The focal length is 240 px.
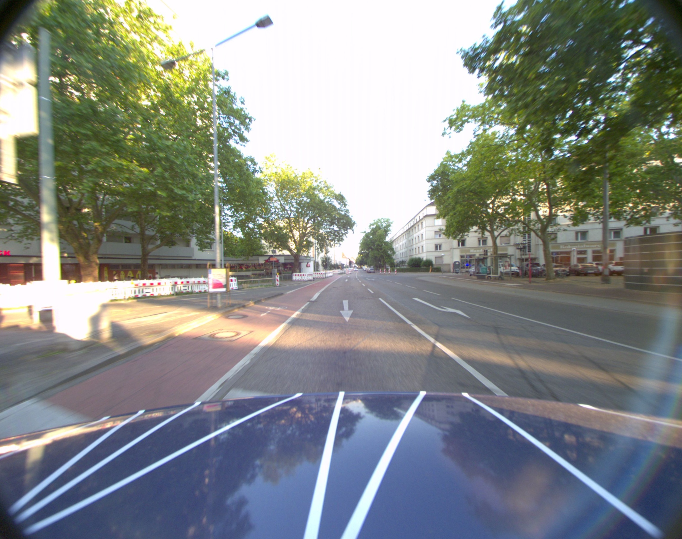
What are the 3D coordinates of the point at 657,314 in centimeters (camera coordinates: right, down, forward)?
(1106, 148, 841)

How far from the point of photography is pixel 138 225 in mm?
25619

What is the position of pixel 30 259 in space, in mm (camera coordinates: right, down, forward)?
(-28248, -1131, 21660)

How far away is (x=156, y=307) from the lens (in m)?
12.3

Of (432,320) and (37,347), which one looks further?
(432,320)

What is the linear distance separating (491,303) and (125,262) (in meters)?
36.6

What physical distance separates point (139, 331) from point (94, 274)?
61.3 ft

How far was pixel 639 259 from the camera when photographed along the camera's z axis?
11432mm

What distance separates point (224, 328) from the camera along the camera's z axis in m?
6.97

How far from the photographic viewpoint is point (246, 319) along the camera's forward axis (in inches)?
323

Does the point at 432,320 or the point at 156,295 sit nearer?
the point at 432,320

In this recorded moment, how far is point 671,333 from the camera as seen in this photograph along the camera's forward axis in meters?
6.22

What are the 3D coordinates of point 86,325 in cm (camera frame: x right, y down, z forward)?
(-478, 100, 448)

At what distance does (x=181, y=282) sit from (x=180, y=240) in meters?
24.1

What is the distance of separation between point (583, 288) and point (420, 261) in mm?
39795

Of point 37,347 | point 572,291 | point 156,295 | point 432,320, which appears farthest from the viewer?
point 156,295

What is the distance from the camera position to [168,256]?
111ft

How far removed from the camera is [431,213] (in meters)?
57.0

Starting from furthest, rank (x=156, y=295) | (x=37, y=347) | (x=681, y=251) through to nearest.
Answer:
(x=156, y=295) > (x=681, y=251) > (x=37, y=347)

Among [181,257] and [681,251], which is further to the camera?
[181,257]

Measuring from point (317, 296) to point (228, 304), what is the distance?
538cm

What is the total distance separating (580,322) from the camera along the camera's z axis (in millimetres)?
7397

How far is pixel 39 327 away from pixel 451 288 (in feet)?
70.4
